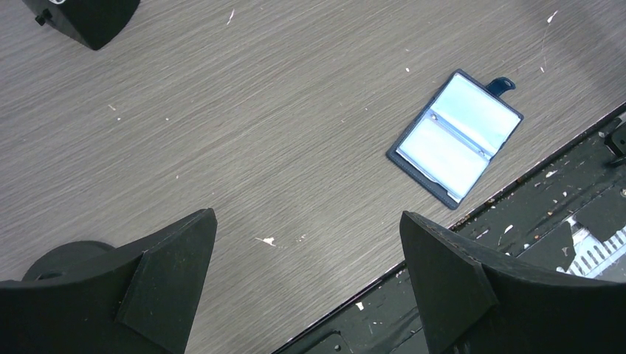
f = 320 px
the point at 87,64 distance from viewpoint ... 386 millimetres
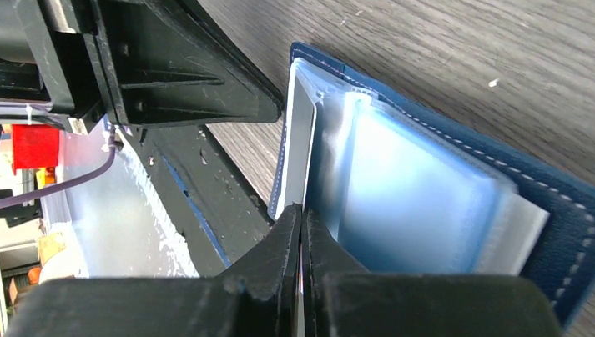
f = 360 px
the point at 542,23 distance from viewpoint ... 111 millimetres
